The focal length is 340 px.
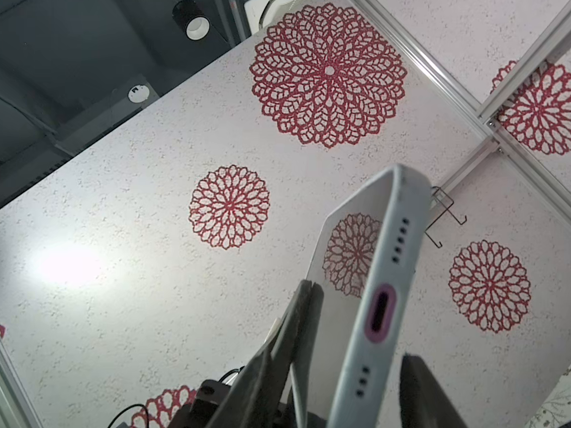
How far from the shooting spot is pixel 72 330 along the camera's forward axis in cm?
73.0

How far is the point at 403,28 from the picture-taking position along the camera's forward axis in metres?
0.770

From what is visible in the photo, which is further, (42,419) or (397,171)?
(42,419)

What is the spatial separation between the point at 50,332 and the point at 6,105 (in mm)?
2269

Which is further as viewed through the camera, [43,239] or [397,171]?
[43,239]

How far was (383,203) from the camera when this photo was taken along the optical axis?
0.284 ft

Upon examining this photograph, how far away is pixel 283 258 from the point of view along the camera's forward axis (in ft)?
2.338

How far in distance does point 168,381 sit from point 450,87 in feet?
2.696

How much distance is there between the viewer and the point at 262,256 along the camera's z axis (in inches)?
28.28

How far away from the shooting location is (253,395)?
8.2 centimetres

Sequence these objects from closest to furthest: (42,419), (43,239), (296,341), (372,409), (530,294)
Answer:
(372,409), (296,341), (530,294), (42,419), (43,239)

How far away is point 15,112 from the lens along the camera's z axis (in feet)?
8.040

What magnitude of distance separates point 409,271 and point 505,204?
2.493ft

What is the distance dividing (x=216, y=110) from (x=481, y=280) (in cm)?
68.2

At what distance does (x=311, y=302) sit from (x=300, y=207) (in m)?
0.564

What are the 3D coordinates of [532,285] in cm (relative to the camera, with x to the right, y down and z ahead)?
(51.4, 13.9, 64.2)

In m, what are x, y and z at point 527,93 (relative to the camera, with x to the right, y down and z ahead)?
(0.478, -0.223, 0.582)

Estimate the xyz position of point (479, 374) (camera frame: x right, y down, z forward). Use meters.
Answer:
(0.375, 0.288, 0.623)

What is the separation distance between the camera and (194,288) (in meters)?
0.720

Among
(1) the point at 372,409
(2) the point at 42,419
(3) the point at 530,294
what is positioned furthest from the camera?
(2) the point at 42,419

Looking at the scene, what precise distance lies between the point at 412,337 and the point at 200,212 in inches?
19.46

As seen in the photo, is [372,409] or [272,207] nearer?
[372,409]

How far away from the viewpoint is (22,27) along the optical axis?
2.466 meters
